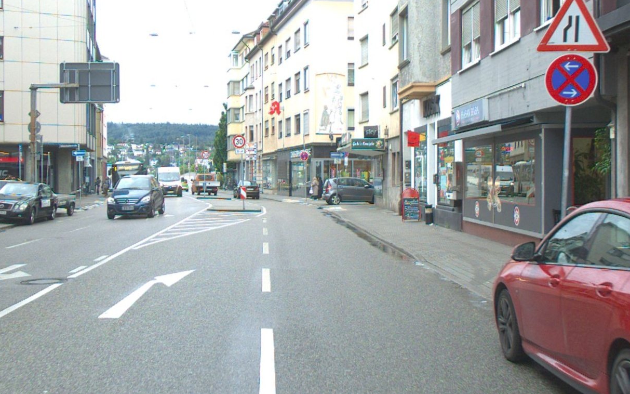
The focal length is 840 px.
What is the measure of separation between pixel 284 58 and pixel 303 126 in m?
10.5

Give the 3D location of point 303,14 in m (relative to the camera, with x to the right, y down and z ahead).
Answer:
(-0.88, -13.23, 63.53)

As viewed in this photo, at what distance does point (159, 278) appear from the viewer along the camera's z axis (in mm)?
12769

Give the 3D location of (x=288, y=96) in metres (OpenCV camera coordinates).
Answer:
(-2.25, -8.18, 71.31)

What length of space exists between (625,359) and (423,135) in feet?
82.4

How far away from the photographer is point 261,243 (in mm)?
20207

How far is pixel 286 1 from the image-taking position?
72333mm

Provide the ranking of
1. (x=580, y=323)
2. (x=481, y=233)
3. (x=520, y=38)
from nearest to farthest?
1. (x=580, y=323)
2. (x=520, y=38)
3. (x=481, y=233)

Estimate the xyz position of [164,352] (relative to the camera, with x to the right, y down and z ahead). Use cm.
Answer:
(-134, 132, 745)

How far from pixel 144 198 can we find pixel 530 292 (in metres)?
27.1

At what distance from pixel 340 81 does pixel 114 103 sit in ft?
81.6

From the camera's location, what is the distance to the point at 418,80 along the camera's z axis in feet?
89.7

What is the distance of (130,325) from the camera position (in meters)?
8.80

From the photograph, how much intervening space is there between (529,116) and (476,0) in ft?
17.4

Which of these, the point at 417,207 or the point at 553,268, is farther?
the point at 417,207

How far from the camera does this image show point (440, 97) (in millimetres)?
26701

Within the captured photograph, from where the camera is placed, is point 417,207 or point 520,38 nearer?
point 520,38

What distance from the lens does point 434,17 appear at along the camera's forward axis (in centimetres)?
2730

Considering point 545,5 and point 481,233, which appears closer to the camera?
point 545,5

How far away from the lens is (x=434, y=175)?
1129 inches

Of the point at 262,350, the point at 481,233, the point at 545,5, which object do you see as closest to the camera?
the point at 262,350

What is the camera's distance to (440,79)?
87.6ft

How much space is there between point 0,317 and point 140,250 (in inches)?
326
